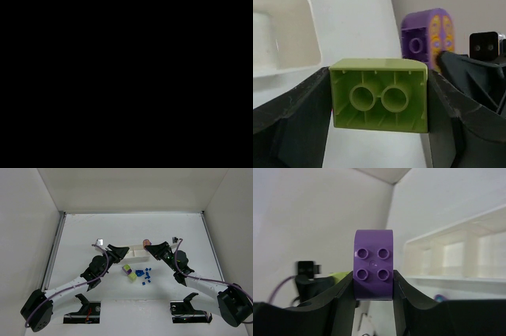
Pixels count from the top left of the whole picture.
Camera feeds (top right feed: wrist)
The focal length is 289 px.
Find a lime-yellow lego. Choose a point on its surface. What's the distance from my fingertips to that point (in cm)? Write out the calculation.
Where the fingertips would meet: pixel (383, 74), depth ≈ 14.9 cm
Lime-yellow lego: pixel (378, 96), depth ≈ 13.3 cm
Forward = object depth - fingertip depth = 13.3 - 14.9 = -1.6 cm
Right of the fingertips ≈ -0.2 cm
Down from the fingertips ≈ 0.9 cm
Straight-line distance = √(forward² + right² + down²) = √((-1.6)² + (-0.2)² + 0.9²) = 1.8 cm
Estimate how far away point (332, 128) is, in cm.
44.0
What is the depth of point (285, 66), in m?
0.38
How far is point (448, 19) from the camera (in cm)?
26.0
